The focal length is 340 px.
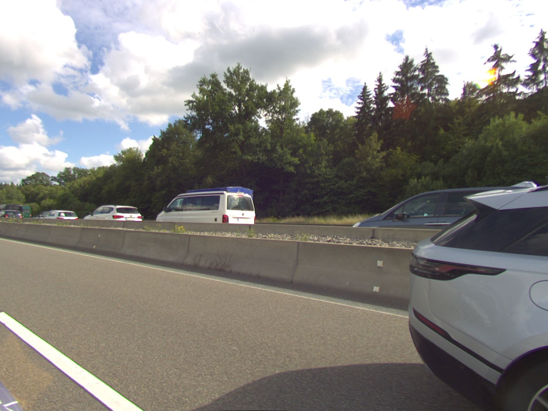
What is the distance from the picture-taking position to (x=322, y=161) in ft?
163

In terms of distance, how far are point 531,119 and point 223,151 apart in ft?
140

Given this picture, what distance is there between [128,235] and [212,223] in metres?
2.99

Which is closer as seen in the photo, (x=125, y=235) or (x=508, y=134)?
(x=125, y=235)

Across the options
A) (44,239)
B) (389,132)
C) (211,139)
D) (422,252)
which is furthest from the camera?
(389,132)

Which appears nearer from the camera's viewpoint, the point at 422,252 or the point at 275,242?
the point at 422,252

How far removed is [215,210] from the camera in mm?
12460

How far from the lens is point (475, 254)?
6.69 ft

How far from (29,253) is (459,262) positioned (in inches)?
540

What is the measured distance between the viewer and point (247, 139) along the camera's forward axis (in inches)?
2110

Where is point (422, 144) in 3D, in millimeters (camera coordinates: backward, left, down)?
(-55331, -23278, -9357)

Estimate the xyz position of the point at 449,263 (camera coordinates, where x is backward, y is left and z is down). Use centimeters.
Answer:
(-208, -103, 33)

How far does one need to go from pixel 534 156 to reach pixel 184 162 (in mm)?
58058

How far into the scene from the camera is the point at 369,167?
157 feet

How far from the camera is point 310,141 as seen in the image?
5096 cm

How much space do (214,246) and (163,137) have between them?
66385mm

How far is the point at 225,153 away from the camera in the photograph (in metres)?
55.0

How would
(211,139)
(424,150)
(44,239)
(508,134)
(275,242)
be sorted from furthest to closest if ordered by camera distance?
(424,150)
(211,139)
(508,134)
(44,239)
(275,242)

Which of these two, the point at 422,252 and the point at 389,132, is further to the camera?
the point at 389,132

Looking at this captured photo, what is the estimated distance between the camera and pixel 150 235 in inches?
399

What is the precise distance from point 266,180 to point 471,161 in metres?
29.8

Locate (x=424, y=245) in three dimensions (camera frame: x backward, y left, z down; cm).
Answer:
(-226, -97, 25)

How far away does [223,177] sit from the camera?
57647 millimetres
